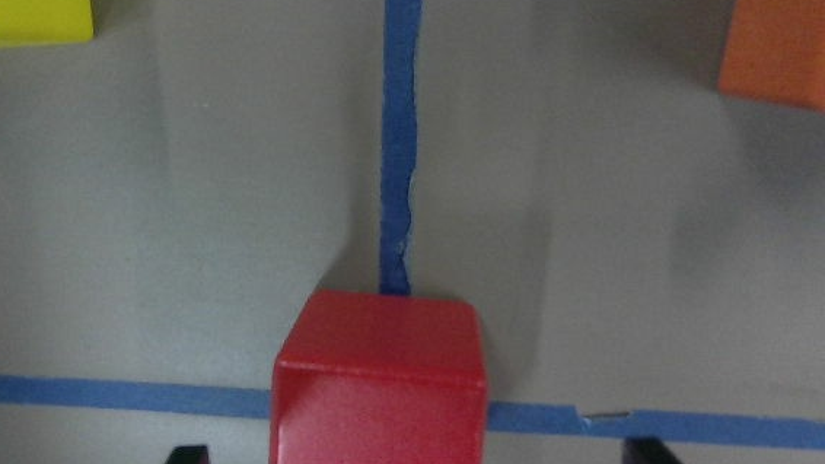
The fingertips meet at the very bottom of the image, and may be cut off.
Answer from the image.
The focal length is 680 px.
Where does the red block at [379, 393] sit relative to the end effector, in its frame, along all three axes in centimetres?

Left by 0.8 centimetres, up by 1.7 centimetres, back by 0.5 centimetres

